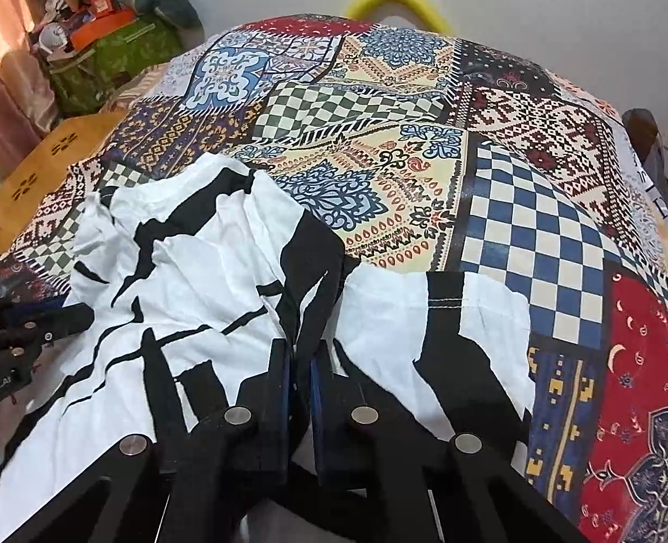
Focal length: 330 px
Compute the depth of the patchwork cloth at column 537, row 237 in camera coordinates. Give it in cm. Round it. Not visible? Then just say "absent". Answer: Estimated at 16cm.
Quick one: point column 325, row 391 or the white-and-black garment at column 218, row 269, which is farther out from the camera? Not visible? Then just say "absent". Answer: The white-and-black garment at column 218, row 269 is farther.
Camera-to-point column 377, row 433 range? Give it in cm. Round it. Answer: Roughly 7cm.
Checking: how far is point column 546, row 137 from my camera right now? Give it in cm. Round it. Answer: It's about 29cm away.
